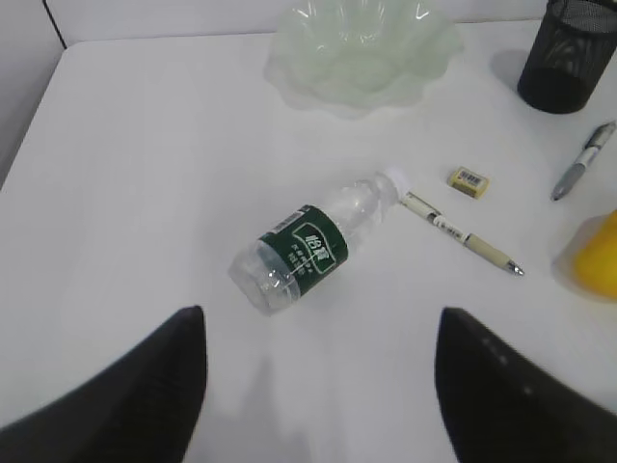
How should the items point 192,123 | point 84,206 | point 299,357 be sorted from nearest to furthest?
point 299,357
point 84,206
point 192,123

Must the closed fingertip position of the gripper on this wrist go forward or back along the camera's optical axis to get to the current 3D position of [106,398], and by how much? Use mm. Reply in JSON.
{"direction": "back", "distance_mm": 43}

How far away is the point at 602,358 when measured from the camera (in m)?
0.368

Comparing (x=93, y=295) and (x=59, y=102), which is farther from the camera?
(x=59, y=102)

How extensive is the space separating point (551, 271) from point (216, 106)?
0.393 metres

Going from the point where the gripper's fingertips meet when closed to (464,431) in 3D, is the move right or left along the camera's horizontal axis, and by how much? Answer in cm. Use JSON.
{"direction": "right", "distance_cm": 3.0}

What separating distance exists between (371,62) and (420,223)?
249 mm

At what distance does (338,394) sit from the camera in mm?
354

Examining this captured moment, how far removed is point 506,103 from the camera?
0.553 meters

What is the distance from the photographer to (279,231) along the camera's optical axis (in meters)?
0.378

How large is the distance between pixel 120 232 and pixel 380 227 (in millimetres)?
244

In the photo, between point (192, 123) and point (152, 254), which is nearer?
point (152, 254)

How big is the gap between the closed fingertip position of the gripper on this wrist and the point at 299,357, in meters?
0.264

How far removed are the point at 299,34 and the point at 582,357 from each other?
0.452 meters

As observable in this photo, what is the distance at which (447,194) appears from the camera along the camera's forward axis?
47.0cm

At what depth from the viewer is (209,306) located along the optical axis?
15.76 inches

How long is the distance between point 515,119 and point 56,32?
590 mm

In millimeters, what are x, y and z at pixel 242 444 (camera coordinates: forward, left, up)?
(335, 46, -161)

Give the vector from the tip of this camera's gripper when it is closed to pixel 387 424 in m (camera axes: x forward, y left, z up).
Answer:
(0.221, -0.053, -0.115)

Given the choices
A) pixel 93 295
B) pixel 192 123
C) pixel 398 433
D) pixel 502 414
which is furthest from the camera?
pixel 192 123

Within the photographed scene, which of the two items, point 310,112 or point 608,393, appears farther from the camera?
point 310,112

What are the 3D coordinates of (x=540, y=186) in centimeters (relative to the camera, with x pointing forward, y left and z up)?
(47.4, -23.0, 2.7)

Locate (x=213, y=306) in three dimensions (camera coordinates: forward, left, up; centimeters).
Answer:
(40.0, 8.0, -7.8)

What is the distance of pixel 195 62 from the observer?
61.4cm

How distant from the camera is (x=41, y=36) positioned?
61.4cm

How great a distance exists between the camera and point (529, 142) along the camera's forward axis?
1.684 ft

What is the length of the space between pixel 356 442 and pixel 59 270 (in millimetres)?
291
